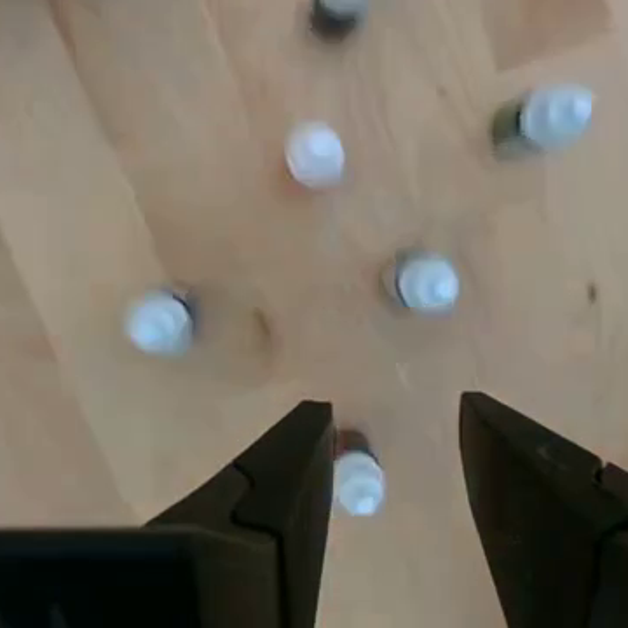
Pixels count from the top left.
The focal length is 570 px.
Is the bottles near 426,285 to your left, gripper-wise?
Options: Yes | No

No

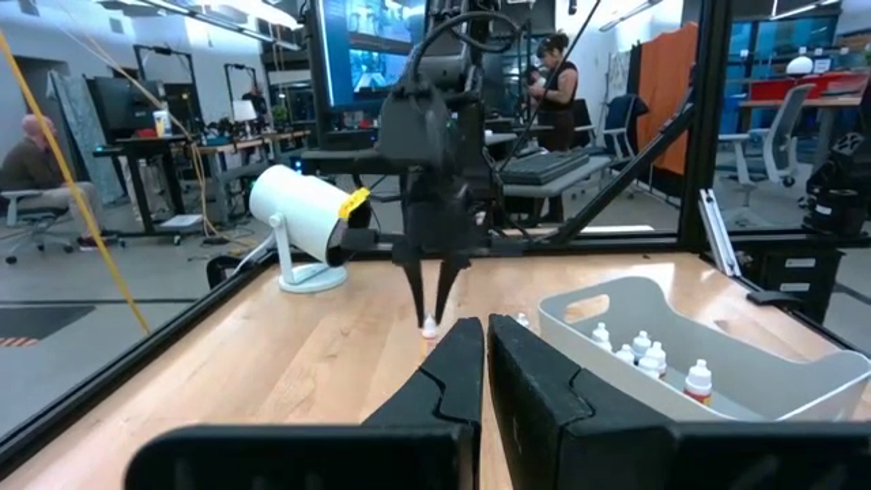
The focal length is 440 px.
Is the tiny bottle near 432,327 to your left, gripper-wise?
Options: No | Yes

Yes

